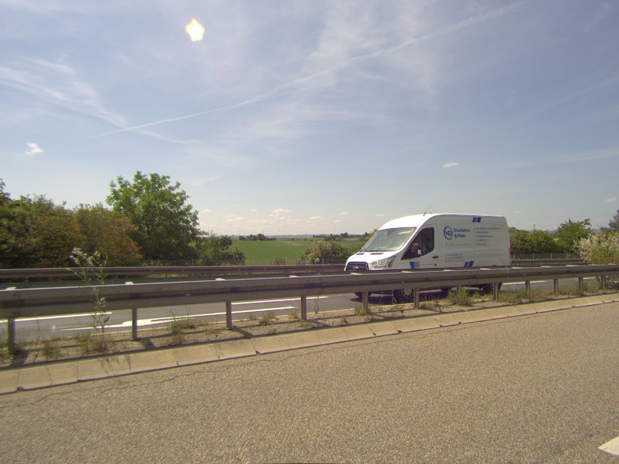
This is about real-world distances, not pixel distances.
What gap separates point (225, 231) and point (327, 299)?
134 feet

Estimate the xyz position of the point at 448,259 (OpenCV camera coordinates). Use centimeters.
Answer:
(403, 77, 1107)

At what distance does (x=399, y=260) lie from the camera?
10220 mm

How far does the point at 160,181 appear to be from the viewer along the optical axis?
33487 mm

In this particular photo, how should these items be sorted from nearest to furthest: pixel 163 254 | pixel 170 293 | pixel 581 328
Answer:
pixel 170 293
pixel 581 328
pixel 163 254

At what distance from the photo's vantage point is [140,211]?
33770 mm

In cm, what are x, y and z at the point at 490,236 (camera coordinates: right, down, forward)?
(573, 14, 1211)

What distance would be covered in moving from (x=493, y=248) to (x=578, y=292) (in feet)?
8.70

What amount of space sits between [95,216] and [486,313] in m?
16.5

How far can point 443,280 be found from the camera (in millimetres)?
7806

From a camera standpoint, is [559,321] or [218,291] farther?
[559,321]

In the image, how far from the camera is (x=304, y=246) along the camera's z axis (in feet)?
175

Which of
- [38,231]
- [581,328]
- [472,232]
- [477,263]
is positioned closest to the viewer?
[581,328]

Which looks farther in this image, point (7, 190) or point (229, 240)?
point (229, 240)

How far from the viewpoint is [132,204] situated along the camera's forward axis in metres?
32.4

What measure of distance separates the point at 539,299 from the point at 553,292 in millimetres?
1620

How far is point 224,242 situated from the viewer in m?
48.1

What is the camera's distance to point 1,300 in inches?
163

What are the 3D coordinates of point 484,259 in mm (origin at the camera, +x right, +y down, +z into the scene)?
(5427, 829, 11890)

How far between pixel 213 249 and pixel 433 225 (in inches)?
1085

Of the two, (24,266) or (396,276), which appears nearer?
(396,276)

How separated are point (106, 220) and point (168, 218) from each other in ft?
51.3

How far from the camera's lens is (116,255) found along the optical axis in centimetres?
1836
